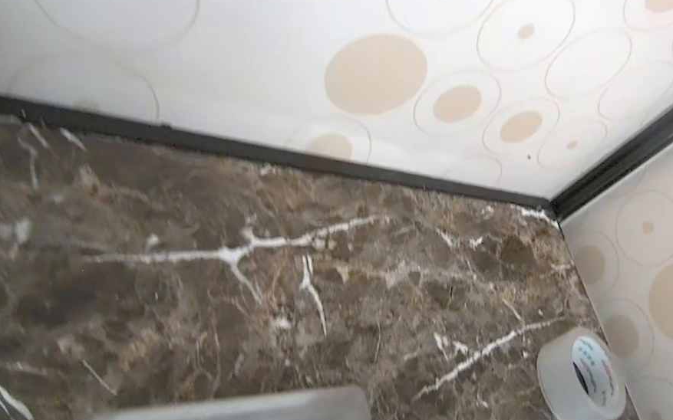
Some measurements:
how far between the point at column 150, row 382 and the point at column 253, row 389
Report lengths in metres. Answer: 0.07 m
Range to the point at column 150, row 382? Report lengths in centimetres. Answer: 38 cm
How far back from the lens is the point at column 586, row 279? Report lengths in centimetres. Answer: 76 cm
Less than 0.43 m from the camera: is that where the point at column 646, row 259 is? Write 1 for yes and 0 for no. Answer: 0
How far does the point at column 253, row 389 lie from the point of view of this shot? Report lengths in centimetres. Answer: 41 cm
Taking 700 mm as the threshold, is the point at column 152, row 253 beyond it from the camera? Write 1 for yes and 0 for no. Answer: 0
